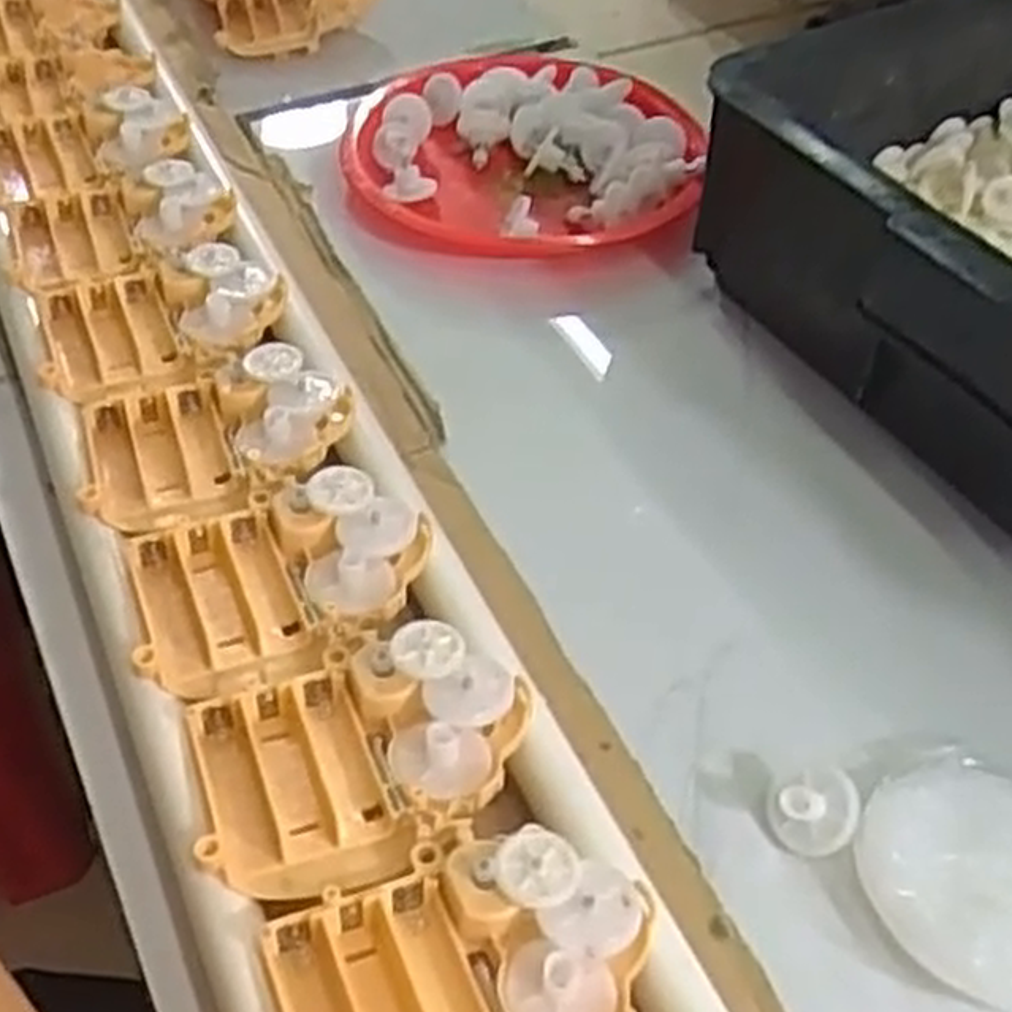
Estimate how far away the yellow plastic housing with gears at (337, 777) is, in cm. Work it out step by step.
Opposite edges: (197, 840), (531, 710)
True size ≈ 10.5 cm
Size in the image = √((531 - 197)² + (840 - 710)²) = 358 px
Focal length ≈ 1260 px
Depth = focal length · true size / size in the image = 1260 · 10.5 / 358 = 37.0 cm
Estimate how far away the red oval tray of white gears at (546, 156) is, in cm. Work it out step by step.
Opposite edges: (339, 156), (704, 156)
True size ≈ 18.7 cm
Size in the image = 704 - 339 = 365 px
Depth = focal length · true size / size in the image = 1260 · 18.7 / 365 = 64.6 cm
